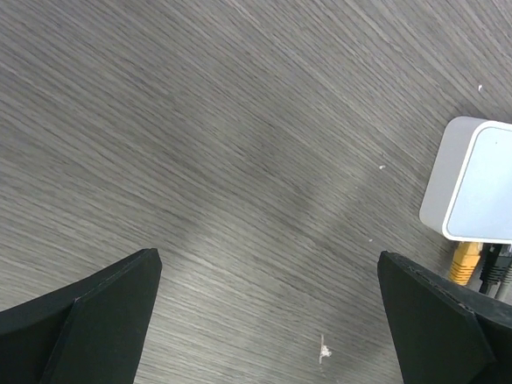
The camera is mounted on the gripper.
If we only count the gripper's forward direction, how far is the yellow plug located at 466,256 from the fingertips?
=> 4.8 cm
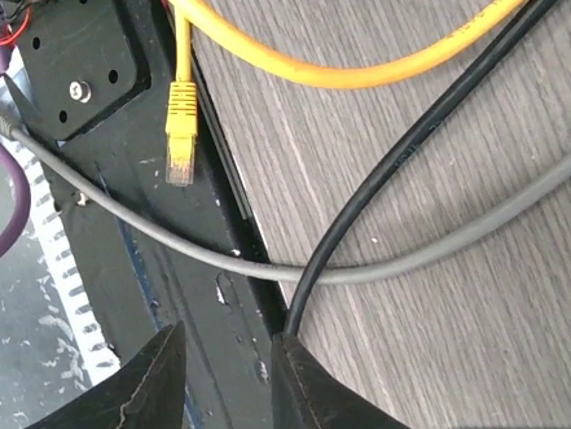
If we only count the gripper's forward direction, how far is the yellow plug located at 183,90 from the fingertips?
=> 13.1 cm
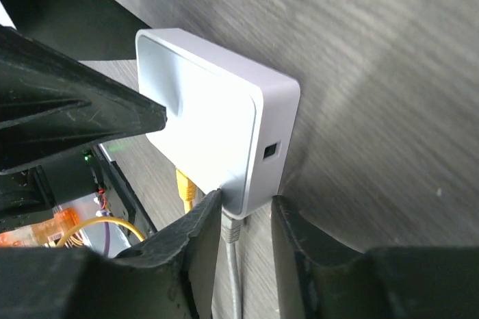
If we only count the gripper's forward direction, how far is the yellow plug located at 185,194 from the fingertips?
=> 2.8 cm
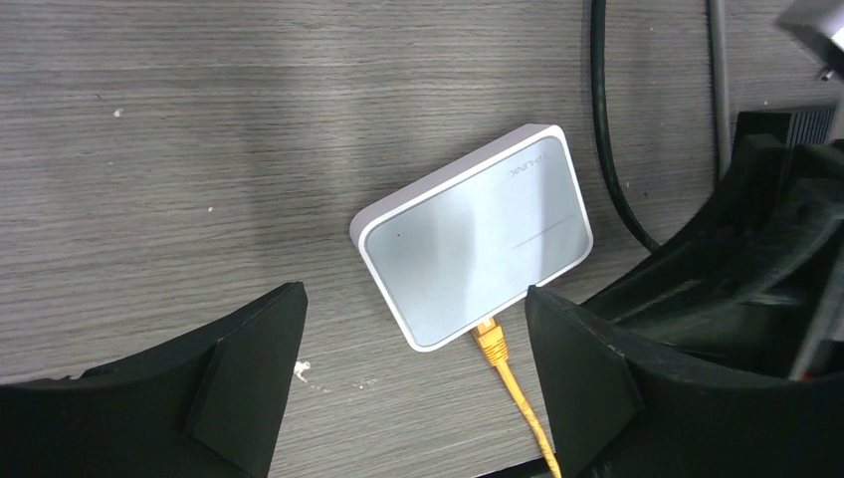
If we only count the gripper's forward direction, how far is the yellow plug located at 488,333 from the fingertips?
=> 2.0 cm
